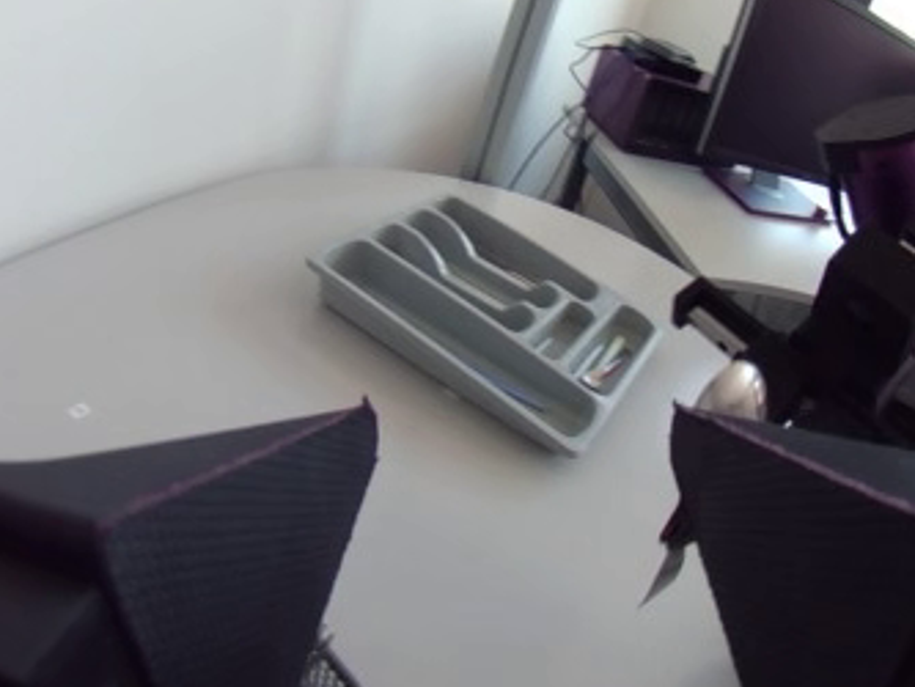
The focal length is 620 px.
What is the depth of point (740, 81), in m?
1.191
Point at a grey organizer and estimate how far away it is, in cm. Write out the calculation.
Pixel: (427, 295)
Edge pixels: (363, 233), (620, 396)
Size in the image = √((620 - 363)² + (396 - 233)²) = 304 px
Actual size ≈ 35.2 cm
Distance from the camera = focal length · actual size / size in the image = 620 · 35.2 / 304 = 71.8 cm
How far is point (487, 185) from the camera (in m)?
1.073
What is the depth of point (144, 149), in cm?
70.5
